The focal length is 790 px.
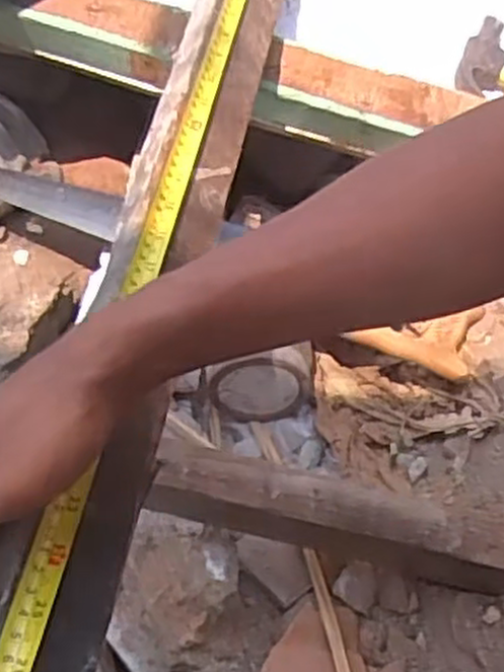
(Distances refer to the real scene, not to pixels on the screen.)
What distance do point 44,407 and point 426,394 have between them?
1.581 feet

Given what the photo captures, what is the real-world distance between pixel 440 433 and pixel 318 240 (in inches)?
16.41

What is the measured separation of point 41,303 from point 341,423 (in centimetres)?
30.7

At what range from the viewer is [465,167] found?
1.019 ft

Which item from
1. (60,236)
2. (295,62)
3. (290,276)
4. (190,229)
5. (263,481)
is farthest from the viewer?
(60,236)

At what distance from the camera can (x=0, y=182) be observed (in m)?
0.72

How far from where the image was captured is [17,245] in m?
0.78

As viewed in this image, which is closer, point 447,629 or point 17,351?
point 447,629

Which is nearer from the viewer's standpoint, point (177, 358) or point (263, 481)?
point (177, 358)

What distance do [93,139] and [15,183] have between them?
9.53 inches

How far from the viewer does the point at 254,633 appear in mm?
617

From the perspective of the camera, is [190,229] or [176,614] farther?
[176,614]

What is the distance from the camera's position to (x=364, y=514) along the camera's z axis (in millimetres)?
543

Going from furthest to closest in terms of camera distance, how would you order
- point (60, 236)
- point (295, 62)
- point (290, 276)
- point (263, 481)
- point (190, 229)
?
1. point (60, 236)
2. point (295, 62)
3. point (263, 481)
4. point (190, 229)
5. point (290, 276)

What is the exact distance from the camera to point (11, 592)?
348 mm

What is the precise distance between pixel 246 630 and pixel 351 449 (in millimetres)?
185

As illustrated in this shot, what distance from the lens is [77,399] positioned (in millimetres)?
309

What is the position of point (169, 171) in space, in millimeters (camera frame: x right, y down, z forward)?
(-52, -104, 507)

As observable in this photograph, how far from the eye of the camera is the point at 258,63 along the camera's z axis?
0.62 meters

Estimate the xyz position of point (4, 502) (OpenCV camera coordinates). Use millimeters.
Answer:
(-94, 63, 300)

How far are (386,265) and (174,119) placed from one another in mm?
262

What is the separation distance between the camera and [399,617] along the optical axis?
0.59 meters

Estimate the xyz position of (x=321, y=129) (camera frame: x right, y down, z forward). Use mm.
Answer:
(61, -178, 687)
